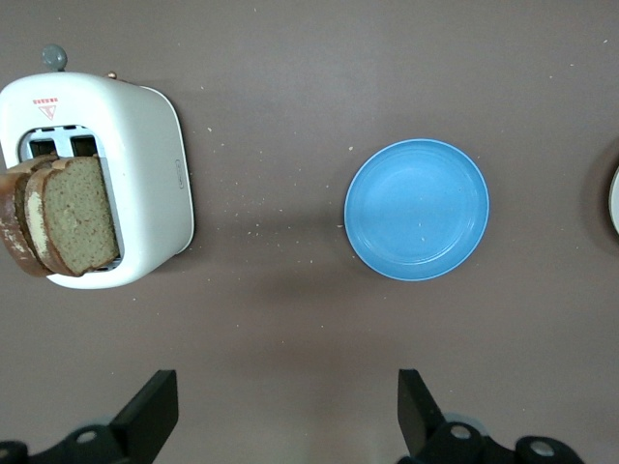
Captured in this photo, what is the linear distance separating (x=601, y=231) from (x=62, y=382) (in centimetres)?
88.1

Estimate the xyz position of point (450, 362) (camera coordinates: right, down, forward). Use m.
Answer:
(0.221, 0.202, 0.599)

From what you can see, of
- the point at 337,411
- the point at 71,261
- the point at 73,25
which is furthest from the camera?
the point at 337,411

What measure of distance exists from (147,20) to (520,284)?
0.643 m

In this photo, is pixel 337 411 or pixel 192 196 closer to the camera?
pixel 192 196

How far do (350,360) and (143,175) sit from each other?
413 millimetres

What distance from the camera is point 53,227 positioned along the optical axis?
321 mm

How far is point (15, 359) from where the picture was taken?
614 millimetres

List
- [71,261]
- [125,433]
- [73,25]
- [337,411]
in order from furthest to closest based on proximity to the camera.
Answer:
[337,411], [73,25], [71,261], [125,433]

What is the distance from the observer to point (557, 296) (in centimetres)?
56.7

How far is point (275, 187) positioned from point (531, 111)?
0.364 meters

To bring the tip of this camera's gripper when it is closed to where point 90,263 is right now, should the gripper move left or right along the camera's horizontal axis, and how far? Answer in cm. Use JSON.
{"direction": "left", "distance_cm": 20.7}

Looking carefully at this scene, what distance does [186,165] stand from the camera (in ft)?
1.730

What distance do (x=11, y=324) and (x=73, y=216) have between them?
40.2cm

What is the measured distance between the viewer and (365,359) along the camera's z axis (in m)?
0.601

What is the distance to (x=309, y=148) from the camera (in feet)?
1.707

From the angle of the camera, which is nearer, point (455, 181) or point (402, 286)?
point (455, 181)

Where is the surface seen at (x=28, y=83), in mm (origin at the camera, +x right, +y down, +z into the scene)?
(-272, -146, 355)

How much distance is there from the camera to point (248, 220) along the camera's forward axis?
0.548 meters

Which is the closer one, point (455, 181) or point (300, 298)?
point (455, 181)

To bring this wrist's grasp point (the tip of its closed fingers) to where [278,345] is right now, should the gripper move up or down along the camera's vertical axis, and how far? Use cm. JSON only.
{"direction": "down", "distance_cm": 11.3}

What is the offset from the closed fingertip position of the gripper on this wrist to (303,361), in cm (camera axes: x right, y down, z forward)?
(-0.5, 13.9, 44.0)

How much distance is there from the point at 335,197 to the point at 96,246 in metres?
0.305

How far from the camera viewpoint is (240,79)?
49.9 cm

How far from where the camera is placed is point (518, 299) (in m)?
0.570

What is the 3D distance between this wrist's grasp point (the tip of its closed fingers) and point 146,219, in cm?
29.9

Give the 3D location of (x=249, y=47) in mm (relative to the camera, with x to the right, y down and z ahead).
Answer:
(-84, -247, 489)
